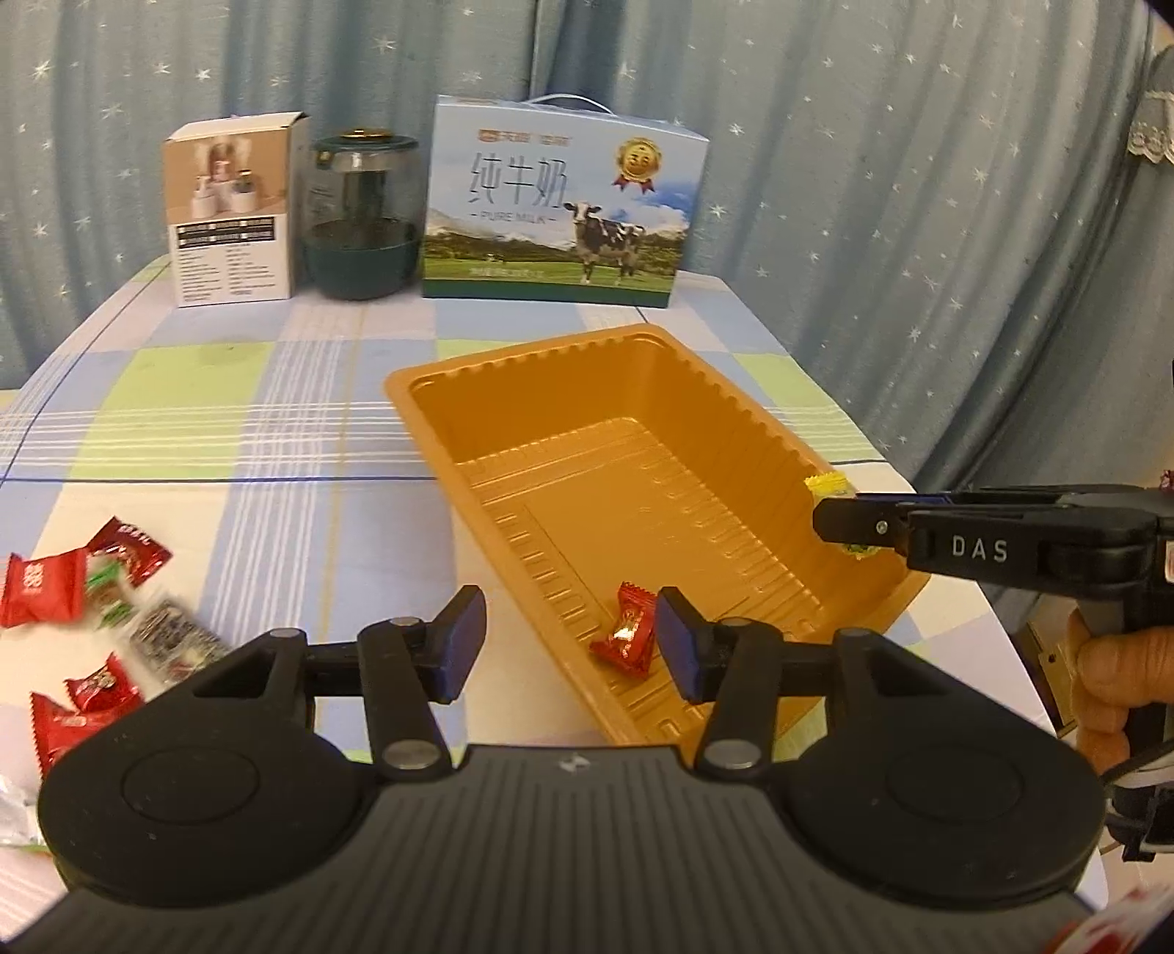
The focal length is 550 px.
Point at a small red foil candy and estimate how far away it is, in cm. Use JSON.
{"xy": [629, 643], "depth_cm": 25.7}
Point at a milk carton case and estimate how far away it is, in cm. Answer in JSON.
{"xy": [548, 203], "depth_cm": 49.4}
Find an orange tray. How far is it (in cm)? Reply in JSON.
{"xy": [596, 461], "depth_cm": 37.8}
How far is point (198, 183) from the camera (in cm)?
37.9
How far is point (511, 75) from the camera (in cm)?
51.5
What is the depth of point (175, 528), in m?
0.269
